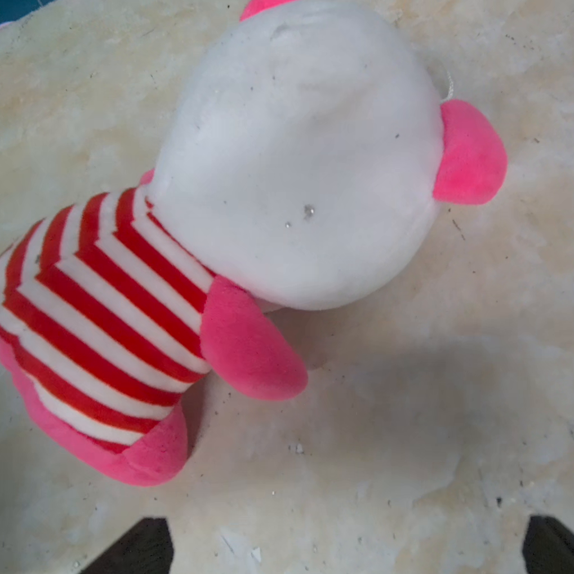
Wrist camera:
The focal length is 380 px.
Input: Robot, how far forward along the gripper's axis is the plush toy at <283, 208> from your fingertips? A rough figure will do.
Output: Looking down the gripper's axis, the fingertips are behind the plush toy at <283, 208> by 2 inches.
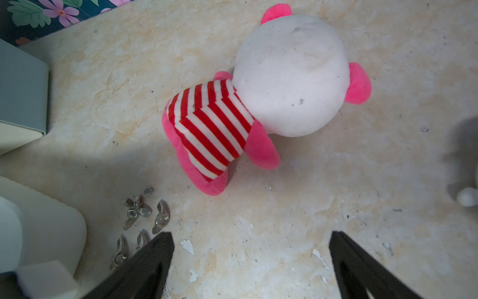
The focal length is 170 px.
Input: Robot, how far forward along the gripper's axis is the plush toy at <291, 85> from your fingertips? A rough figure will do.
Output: Looking down the gripper's axis, the fingertips are behind the plush toy at <291, 85> by 3 inches.
